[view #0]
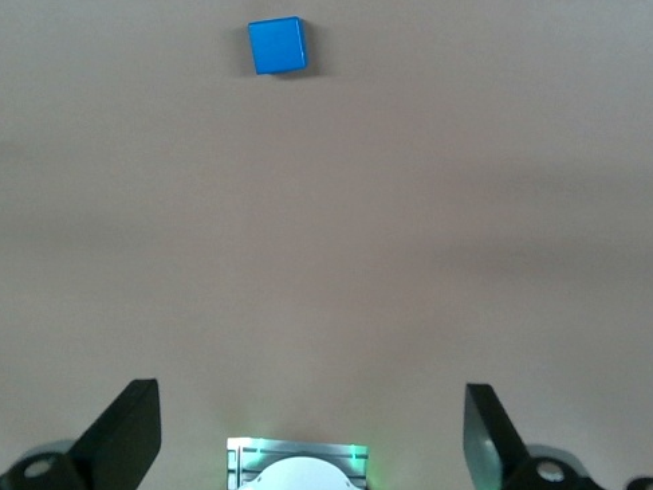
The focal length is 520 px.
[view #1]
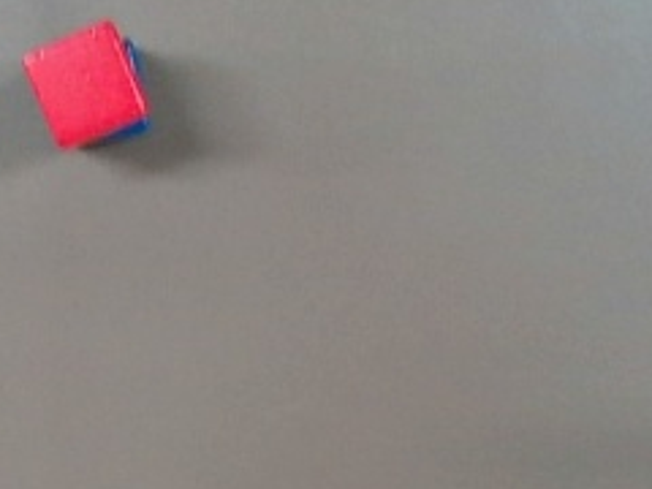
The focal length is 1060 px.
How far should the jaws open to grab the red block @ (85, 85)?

About 5.6 cm.

